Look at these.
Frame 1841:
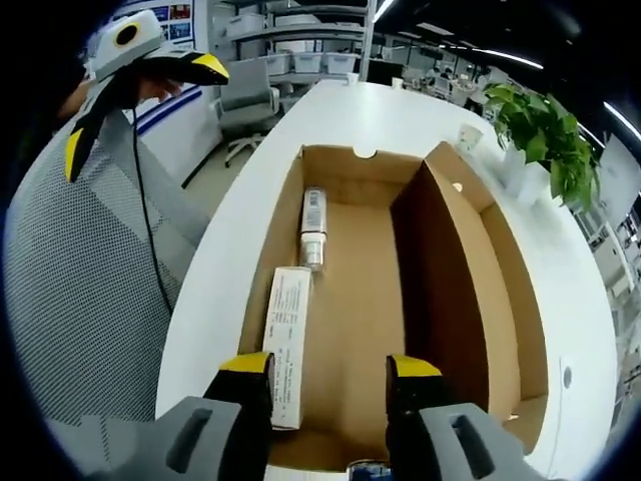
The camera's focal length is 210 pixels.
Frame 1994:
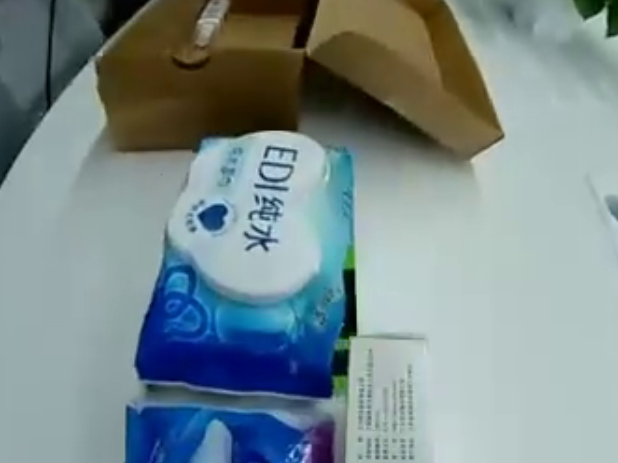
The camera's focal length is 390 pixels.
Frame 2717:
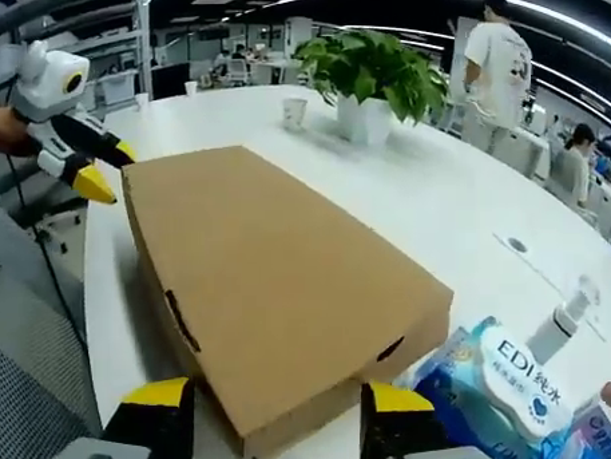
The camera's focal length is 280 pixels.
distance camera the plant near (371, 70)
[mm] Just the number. 539
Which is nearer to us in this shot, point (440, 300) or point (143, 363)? point (440, 300)
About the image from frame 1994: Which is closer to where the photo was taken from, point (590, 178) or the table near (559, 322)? table near (559, 322)
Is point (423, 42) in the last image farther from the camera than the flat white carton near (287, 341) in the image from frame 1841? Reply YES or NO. YES
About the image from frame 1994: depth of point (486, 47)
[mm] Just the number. 473
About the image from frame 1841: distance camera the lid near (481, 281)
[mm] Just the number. 144
